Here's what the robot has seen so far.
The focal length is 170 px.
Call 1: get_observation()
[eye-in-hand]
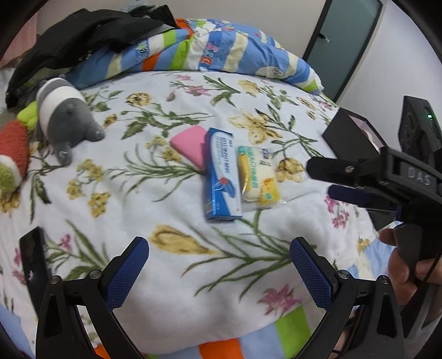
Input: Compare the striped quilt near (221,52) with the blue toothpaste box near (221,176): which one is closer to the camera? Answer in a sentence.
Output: The closer one is the blue toothpaste box.
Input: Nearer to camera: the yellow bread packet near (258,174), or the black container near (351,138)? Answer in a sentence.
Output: The yellow bread packet is closer.
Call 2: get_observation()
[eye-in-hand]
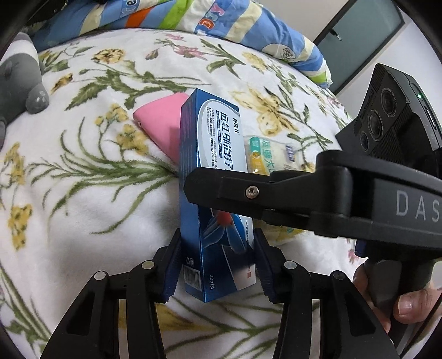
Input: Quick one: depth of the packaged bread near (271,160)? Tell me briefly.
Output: About 6.1 inches from the camera.
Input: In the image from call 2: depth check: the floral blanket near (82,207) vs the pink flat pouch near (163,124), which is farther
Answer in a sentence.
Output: The pink flat pouch is deeper.
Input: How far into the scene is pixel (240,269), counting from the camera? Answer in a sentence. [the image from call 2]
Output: The depth is 4.0 inches.
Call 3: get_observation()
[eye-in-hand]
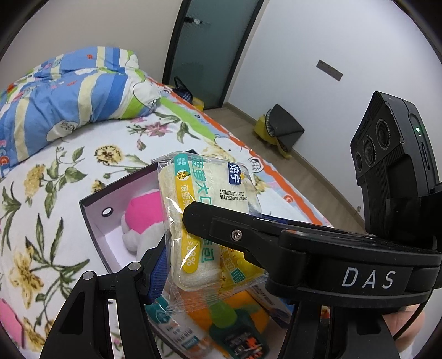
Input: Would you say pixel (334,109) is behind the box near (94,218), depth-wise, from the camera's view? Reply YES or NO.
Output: YES
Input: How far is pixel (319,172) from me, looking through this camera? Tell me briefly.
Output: Estimated at 60.9 inches.
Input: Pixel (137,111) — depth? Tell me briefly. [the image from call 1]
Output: 13.1 inches.
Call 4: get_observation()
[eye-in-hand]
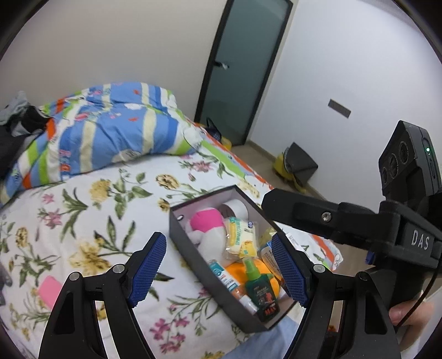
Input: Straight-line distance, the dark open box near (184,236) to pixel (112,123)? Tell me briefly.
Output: Best guess: 19.4 inches.
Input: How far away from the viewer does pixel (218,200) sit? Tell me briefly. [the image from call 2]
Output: Looks like 3.0 inches.
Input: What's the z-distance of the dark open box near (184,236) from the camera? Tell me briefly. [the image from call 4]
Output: 13.0 inches, roughly.
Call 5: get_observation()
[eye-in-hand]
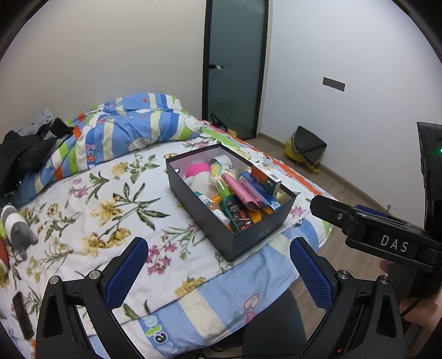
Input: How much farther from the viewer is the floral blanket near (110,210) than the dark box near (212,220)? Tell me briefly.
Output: Roughly 4.6 inches.
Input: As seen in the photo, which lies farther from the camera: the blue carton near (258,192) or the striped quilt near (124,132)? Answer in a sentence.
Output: That would be the striped quilt.
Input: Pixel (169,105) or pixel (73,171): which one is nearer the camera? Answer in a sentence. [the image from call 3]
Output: It looks like pixel (73,171) is nearer.
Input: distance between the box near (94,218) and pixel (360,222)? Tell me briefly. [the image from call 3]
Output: Straight line: 83.7 inches.
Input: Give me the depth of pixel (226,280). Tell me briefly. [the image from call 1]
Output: Approximately 7.2 inches.
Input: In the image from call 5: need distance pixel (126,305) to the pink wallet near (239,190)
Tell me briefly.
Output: approx 13.8 inches
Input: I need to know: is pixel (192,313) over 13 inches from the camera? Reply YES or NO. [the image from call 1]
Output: NO
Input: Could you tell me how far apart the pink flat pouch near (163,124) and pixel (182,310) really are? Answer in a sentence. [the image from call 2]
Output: I'd say 6.2 inches.
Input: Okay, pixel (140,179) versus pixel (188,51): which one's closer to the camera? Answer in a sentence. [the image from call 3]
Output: That's pixel (140,179).
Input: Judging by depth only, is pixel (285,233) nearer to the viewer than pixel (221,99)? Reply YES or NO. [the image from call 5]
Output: YES
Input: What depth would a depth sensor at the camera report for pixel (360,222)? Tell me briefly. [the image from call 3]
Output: Approximately 54.1 inches.
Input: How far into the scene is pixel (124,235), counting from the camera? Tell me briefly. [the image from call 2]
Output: Depth: 4.1 inches.
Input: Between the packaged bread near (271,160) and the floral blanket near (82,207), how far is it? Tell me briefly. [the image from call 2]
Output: Close to 6.6 inches.
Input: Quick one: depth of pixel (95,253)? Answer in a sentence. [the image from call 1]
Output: That's 6.5 inches.
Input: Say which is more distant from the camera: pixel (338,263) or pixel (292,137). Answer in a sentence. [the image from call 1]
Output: Pixel (292,137) is more distant.
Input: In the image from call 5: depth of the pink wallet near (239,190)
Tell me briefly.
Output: Close to 14.2 inches.
